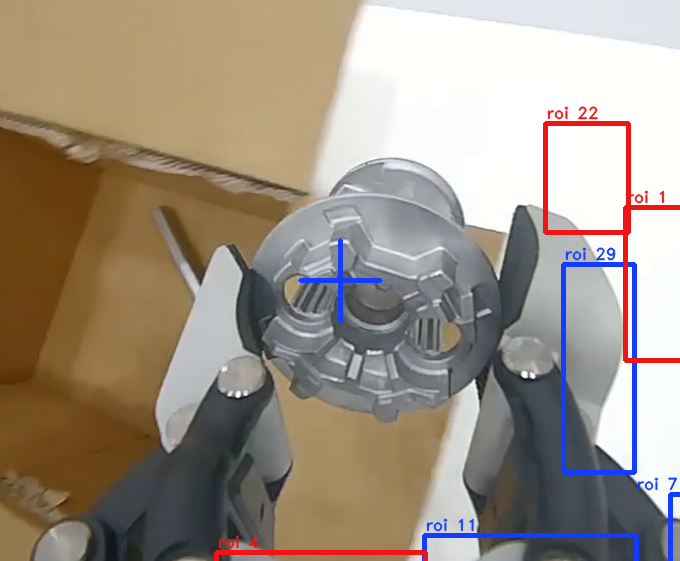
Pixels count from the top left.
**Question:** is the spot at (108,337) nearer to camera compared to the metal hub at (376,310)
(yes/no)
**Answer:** No.

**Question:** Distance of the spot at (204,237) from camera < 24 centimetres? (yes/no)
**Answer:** No.

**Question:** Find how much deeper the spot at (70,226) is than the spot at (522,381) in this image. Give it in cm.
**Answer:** 42.8 centimetres.

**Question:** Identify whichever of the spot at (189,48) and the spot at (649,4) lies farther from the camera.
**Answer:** The spot at (649,4).

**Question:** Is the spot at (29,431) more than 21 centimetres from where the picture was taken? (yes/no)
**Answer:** Yes.

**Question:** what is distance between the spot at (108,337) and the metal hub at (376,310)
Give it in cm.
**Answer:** 44.5 centimetres.

